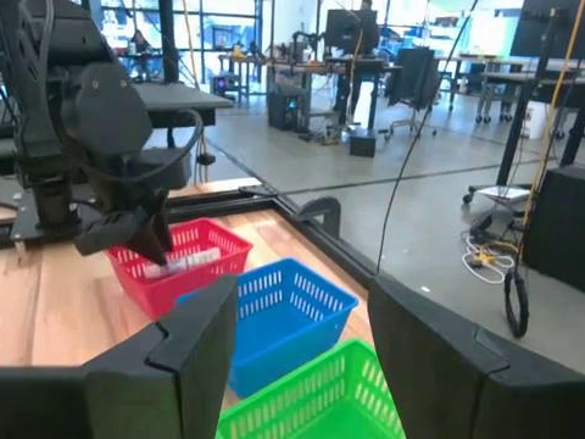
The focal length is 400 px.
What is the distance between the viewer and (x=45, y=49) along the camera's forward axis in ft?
1.10

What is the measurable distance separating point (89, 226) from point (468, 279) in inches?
84.80

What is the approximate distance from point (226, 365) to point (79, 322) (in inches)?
16.25

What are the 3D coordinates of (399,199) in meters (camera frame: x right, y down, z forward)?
(0.853, -0.161, 3.240)

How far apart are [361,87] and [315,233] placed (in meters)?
4.46

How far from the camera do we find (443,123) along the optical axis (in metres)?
5.71

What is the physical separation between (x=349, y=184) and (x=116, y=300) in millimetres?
3069

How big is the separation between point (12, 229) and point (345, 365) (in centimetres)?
52.6

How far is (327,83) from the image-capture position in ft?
16.50

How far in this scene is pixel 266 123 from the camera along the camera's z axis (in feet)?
17.79

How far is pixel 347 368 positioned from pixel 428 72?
4.74 m

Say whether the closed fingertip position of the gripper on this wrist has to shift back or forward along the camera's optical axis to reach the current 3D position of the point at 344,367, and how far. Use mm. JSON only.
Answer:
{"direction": "forward", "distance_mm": 236}

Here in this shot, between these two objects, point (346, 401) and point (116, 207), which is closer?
point (346, 401)

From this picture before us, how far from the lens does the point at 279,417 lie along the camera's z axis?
305mm

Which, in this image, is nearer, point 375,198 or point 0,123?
point 0,123

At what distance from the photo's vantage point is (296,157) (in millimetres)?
4102

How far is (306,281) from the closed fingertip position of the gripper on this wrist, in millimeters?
350

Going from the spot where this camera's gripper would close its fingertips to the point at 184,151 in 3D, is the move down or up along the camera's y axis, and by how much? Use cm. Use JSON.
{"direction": "up", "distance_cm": 9.0}

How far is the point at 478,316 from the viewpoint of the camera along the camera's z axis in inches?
73.87

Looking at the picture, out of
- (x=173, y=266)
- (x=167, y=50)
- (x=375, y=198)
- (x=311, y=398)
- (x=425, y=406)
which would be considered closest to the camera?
(x=425, y=406)

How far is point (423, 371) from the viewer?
7.7 centimetres

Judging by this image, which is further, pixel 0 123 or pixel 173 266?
pixel 0 123

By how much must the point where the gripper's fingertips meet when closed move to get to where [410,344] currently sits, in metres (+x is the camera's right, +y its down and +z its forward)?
(0.019, 0.006, -0.027)

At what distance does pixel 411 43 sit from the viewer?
487.7 centimetres

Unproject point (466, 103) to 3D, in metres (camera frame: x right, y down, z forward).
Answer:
(2.604, -1.750, 6.083)

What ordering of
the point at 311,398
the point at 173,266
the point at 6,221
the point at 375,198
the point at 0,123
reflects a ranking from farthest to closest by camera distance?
the point at 375,198 → the point at 0,123 → the point at 6,221 → the point at 173,266 → the point at 311,398

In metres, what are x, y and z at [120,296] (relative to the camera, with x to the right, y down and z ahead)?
(-0.212, 0.095, 0.475)
